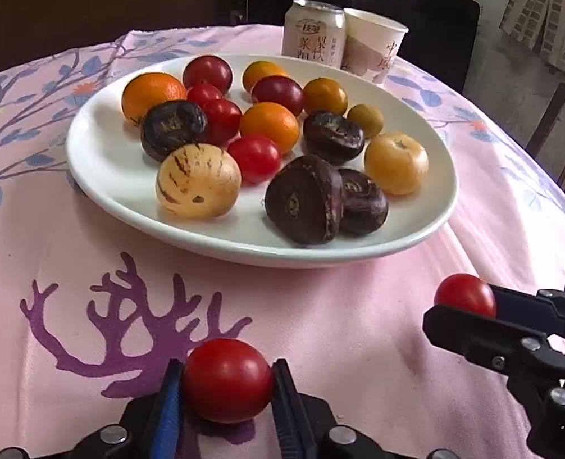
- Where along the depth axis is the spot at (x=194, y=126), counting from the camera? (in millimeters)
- 197 millimeters.
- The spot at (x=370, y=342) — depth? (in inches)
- 5.9 inches.
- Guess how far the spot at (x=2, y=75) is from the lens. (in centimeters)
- 32.5 centimeters.
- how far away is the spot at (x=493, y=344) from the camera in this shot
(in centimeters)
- 10.6 centimeters.
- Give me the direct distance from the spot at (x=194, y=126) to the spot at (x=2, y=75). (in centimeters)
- 38.1 centimeters.
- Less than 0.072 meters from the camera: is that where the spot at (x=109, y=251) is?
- Nope.
